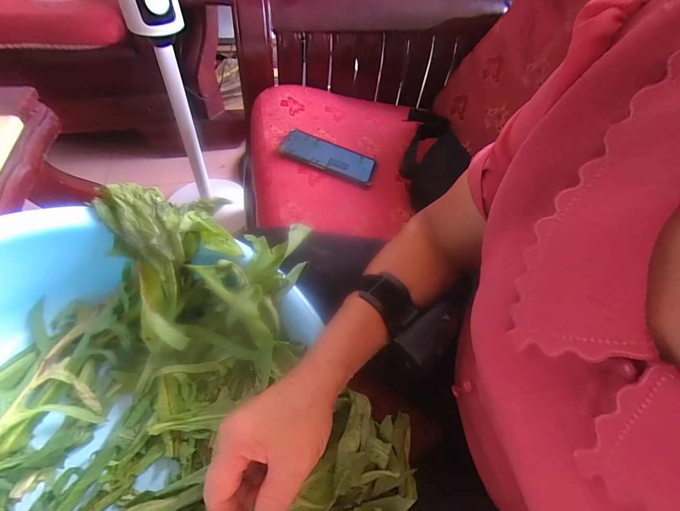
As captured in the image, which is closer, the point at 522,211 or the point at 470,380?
the point at 522,211

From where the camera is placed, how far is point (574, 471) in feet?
0.622

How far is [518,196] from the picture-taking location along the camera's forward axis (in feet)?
0.770

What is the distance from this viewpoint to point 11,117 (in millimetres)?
491

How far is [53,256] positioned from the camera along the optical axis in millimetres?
313

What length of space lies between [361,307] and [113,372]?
0.264m

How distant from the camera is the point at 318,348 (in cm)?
27.5

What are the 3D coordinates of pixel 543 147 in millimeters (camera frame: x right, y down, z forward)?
(125, -67, 212)

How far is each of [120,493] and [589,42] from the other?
0.488 meters

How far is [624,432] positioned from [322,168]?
488 mm

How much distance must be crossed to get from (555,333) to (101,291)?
41.4cm

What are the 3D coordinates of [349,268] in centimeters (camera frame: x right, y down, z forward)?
(1.1, 1.5, 39.6)

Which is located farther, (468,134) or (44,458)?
(468,134)

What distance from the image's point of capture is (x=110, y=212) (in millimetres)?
307

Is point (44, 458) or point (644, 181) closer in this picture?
point (644, 181)

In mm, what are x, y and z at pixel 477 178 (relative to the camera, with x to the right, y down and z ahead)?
(115, -64, 288)

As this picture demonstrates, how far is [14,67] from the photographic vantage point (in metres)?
0.945

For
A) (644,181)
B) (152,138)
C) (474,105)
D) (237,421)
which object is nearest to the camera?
(644,181)

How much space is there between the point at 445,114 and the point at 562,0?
0.845 ft

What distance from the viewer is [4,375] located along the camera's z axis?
12.45 inches

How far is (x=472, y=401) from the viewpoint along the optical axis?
0.297 meters

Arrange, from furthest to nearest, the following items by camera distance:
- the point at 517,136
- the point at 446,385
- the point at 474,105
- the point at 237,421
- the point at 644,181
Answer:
the point at 474,105 > the point at 446,385 > the point at 517,136 > the point at 237,421 > the point at 644,181

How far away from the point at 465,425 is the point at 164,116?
119.6cm
